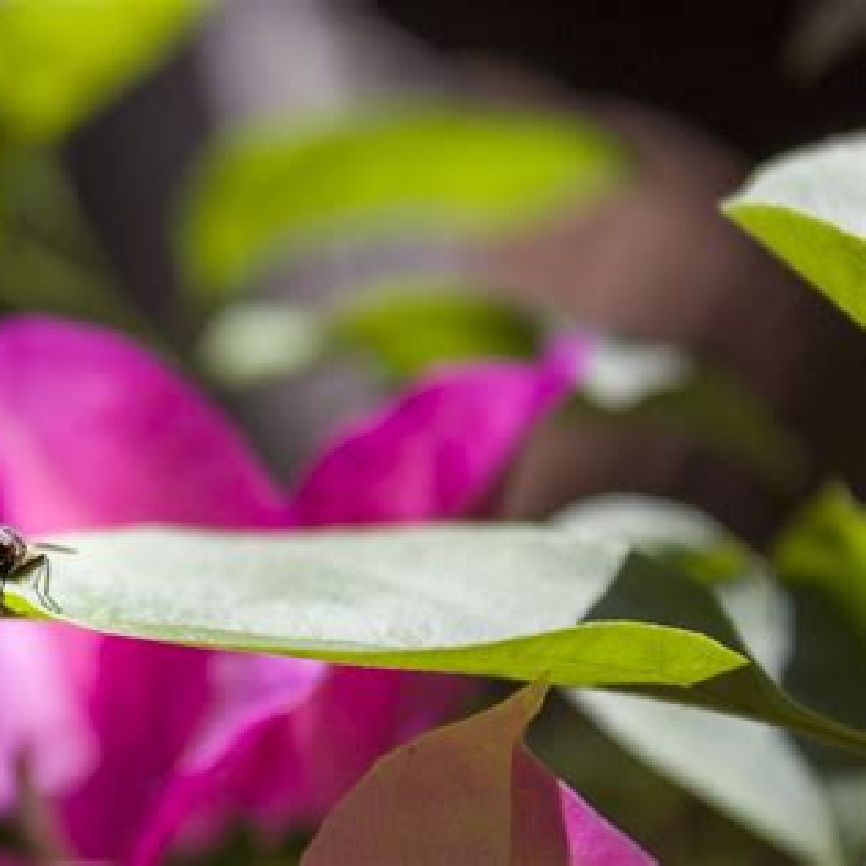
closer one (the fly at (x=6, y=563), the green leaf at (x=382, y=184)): the fly
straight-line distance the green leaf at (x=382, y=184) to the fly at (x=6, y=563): 153 mm
